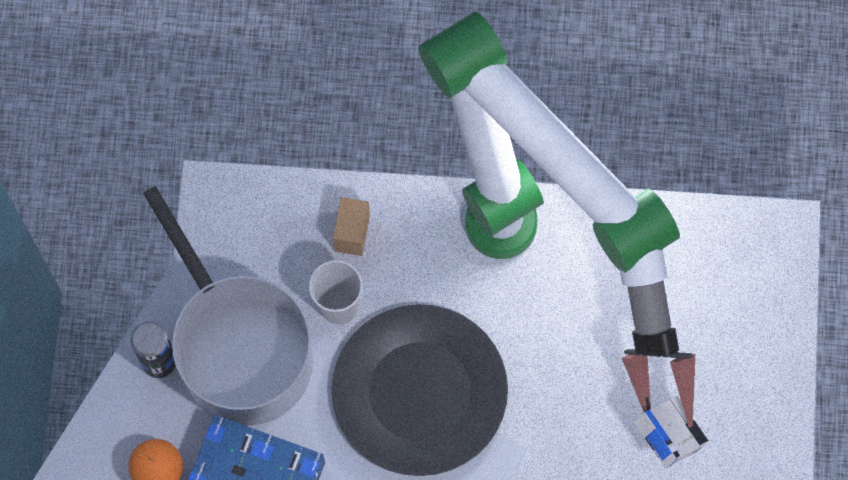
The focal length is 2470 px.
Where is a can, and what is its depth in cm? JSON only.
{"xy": [153, 349], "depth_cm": 355.3}
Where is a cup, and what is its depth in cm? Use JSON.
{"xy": [336, 291], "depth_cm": 371.3}
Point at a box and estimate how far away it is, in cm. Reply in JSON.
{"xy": [670, 432], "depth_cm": 343.3}
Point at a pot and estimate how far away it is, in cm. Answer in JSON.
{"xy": [237, 339], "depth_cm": 369.1}
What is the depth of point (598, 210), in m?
3.356
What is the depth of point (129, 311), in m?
4.594
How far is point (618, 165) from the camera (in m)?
4.667
